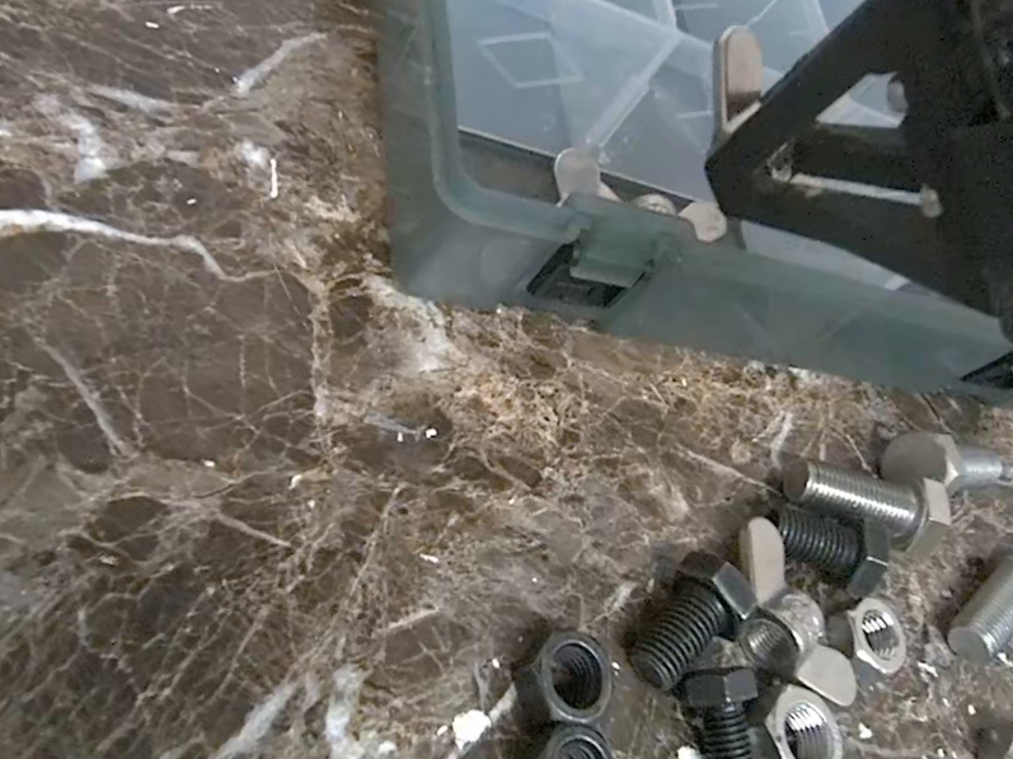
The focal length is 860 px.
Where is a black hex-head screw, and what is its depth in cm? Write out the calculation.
Location: (709, 604)
Edges: (645, 676), (734, 565)
Span in pixels = sqrt((734 - 645)**2 + (676 - 565)**2) = 142 px
Physical span ~ 3.6 cm
Depth = focal length * physical span / span in pixels = 860 * 3.6 / 142 = 21.8 cm
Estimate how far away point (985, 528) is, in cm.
32.1
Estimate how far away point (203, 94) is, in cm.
23.8
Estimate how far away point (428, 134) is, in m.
0.208
